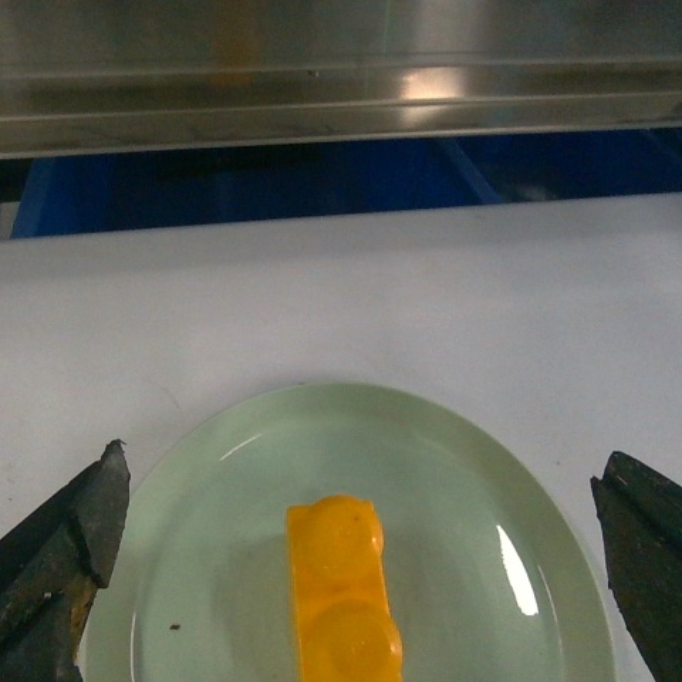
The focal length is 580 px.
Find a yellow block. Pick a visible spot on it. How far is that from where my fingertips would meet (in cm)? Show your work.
Where the fingertips would meet: at (363, 483), depth ≈ 10.0 cm
Yellow block: at (347, 635), depth ≈ 16.2 cm
Ahead = object depth − fingertip depth = 16.2 − 10.0 = 6.2 cm
Right of the fingertips ≈ 0.1 cm
Down from the fingertips ≈ 5.7 cm
Total distance = √(ahead² + right² + down²) = √(6.2² + 0.1² + 5.7²) = 8.4 cm
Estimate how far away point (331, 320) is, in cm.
29.8
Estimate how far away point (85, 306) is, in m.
0.291
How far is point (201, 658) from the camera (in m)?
0.203
